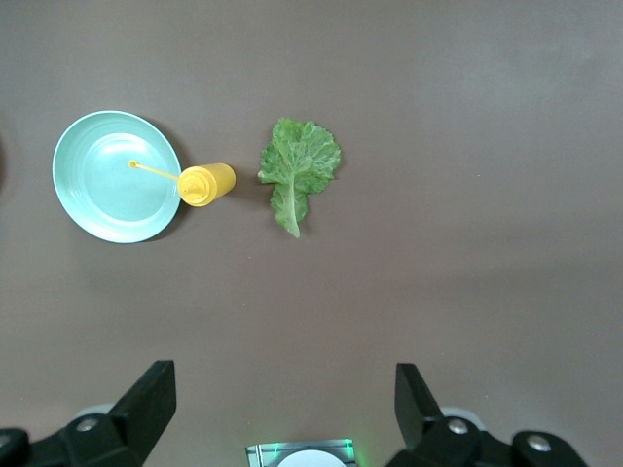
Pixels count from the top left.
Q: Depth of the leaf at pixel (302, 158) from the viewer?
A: 22.1 inches
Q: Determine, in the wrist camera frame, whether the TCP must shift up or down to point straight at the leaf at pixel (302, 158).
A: up
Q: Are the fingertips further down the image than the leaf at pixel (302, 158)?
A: yes
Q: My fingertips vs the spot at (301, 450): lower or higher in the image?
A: higher
